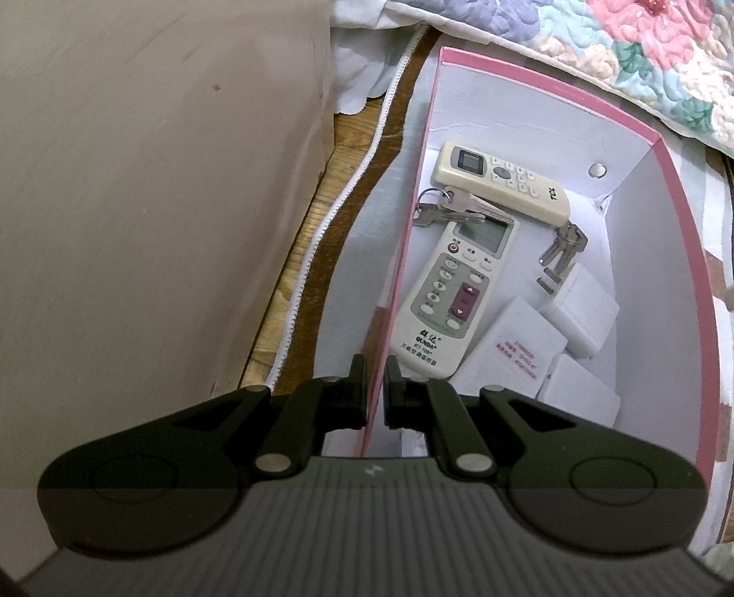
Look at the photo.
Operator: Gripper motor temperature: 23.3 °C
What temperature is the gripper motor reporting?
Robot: 23.3 °C
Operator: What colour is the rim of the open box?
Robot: The rim of the open box is pink.
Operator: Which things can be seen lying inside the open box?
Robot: Two remote controls, some keys and white boxy objects
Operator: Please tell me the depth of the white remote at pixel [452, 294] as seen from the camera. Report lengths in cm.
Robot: 24.5 cm
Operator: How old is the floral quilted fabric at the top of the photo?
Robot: The photo doesn't show how old the floral quilted fabric is, so I can't tell.
